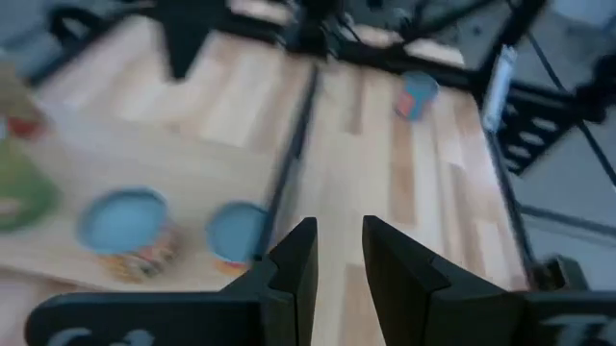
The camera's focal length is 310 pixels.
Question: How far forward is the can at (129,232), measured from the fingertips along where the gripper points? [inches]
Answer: 4.7 inches.

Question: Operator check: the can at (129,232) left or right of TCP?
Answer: Left.

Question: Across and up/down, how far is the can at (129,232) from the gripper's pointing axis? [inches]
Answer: 6.1 inches left, 2.8 inches down.

